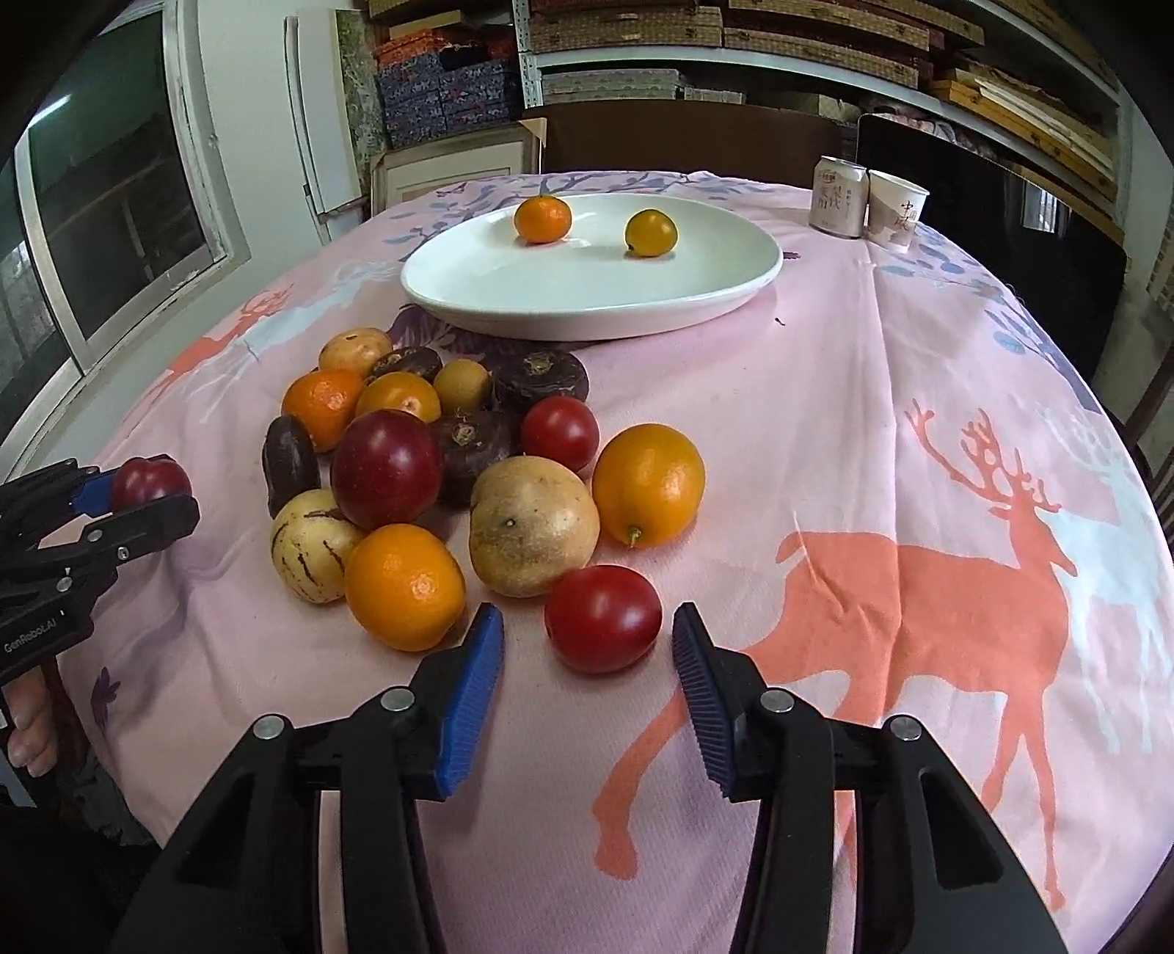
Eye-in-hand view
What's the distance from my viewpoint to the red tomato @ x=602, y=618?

It's about 10.9 centimeters away.

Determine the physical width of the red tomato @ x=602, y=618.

Somewhere near 3.1 centimeters.

